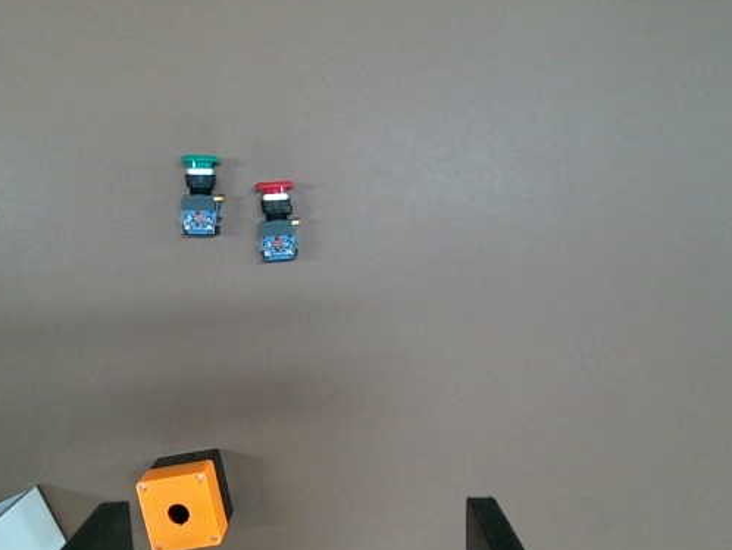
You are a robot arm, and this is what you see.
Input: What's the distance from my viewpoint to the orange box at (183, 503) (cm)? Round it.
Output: ~55 cm
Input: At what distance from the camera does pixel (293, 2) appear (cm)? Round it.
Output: ~57 cm
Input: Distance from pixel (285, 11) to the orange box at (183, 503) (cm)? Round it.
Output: ~50 cm
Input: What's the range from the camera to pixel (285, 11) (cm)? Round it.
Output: ~57 cm
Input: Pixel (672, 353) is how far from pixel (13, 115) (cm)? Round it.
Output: ~73 cm
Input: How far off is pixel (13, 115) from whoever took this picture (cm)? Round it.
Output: ~57 cm
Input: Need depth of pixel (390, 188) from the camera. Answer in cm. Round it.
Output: ~59 cm
